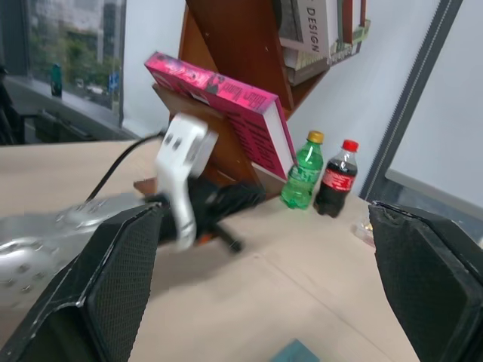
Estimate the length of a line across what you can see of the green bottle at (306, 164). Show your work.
Physical size: about 15.6 cm
Edge pixels: (292, 208), (317, 132)
Size in pixels = sqrt((317 - 292)^2 + (208 - 132)^2) = 80 px
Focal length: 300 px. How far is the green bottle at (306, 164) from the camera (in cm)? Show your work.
Distance = focal length * physical size / size in pixels = 300 * 15.6 / 80 = 58.5 cm
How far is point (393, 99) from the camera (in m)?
0.784
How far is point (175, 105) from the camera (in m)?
0.503
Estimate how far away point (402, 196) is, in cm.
83.3
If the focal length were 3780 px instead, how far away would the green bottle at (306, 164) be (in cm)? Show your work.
Distance = focal length * physical size / size in pixels = 3780 * 15.6 / 80 = 737.1 cm
